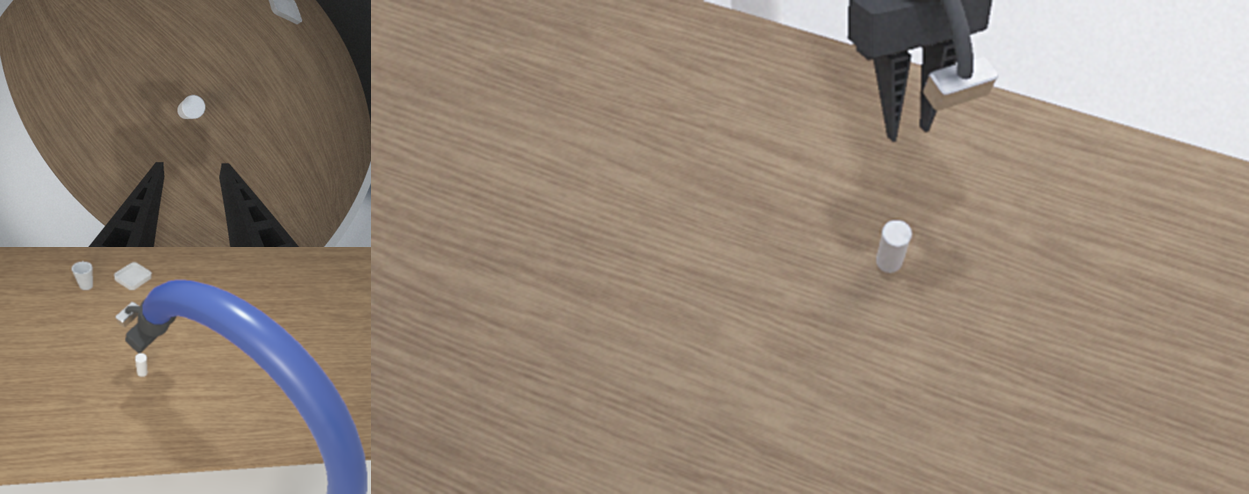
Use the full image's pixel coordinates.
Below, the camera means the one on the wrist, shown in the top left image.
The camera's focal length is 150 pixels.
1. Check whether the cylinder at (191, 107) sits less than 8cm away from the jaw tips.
No
